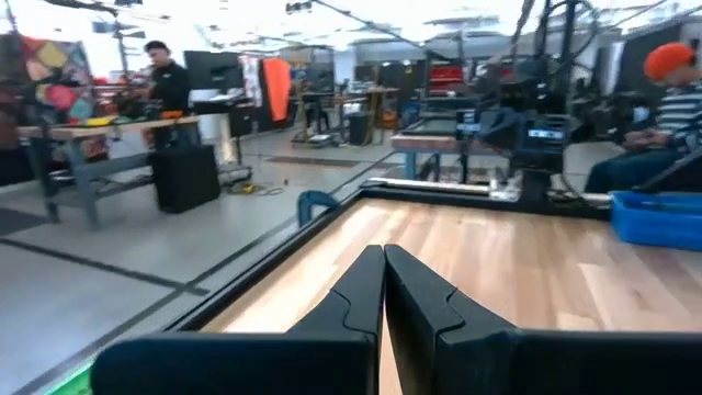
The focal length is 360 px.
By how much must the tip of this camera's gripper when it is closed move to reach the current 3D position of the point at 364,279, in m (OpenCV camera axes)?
(-0.008, -0.002, -0.030)

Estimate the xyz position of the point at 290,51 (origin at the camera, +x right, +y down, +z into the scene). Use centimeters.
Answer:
(-93.6, -222.0, 525.2)

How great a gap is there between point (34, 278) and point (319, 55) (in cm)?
432.1

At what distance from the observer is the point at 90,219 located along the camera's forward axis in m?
2.98

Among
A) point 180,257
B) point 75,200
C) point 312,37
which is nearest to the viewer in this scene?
point 180,257

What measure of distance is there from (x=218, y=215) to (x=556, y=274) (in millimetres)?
3181

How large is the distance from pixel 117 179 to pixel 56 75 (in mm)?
1048

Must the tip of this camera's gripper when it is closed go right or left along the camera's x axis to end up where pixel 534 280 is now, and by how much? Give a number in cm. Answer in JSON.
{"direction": "right", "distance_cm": 23.0}

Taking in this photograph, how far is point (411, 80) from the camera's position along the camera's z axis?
16.846 feet

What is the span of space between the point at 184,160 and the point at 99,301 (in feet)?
5.59

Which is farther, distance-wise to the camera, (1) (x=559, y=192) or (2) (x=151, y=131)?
(2) (x=151, y=131)

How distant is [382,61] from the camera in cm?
511.7

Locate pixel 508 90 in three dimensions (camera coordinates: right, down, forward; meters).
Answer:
(0.246, -0.175, 0.560)

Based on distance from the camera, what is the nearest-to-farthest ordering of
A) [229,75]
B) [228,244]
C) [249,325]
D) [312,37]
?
[249,325]
[228,244]
[229,75]
[312,37]

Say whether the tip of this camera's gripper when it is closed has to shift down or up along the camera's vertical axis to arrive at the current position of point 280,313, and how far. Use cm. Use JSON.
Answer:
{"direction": "down", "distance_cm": 11.1}

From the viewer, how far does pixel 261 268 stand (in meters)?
0.49

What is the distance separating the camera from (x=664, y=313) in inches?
15.41

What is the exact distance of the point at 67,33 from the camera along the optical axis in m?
3.51

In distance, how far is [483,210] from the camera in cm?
73.1

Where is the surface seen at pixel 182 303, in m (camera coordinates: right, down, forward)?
(-0.936, 0.562, 1.938)

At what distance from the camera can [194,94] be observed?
4060mm

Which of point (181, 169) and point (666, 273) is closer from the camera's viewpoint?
point (666, 273)

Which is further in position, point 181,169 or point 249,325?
point 181,169

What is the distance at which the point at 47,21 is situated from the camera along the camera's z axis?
3386mm

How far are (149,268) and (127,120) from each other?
1580mm

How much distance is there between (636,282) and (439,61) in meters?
3.18

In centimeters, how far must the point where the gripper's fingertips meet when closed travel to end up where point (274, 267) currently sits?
42.8
